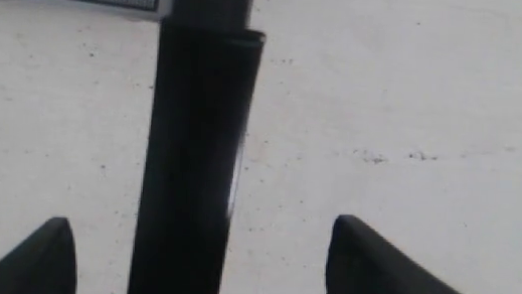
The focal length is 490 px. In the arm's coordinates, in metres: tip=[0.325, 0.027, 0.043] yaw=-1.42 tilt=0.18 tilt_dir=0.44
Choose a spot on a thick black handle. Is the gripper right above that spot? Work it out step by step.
Thick black handle: pixel (207, 69)
Spot straight below the gripper: (208, 182)
Offset right in the picture: about 0.001 m
Offset up in the picture: about 0.045 m
Picture right, in the arm's axes = (cos(yaw), sin(yaw)) = (cos(-1.42), sin(-1.42)) = (0.150, -0.989)
Picture up, in the arm's axes = (-sin(yaw), cos(yaw)) = (0.989, 0.150)
Move = offset right * picture right + offset up * picture up = 0.001 * (0.150, -0.989) + 0.045 * (0.989, 0.150) = (0.045, 0.006) m
Goal = tip + move = (0.325, 0.027) + (0.045, 0.006) = (0.370, 0.033) m
Length of the move = sqrt(0.045^2 + 0.006^2) = 0.045 m
Lined up (within 0.02 m)? 0.045 >= 0.02, so no
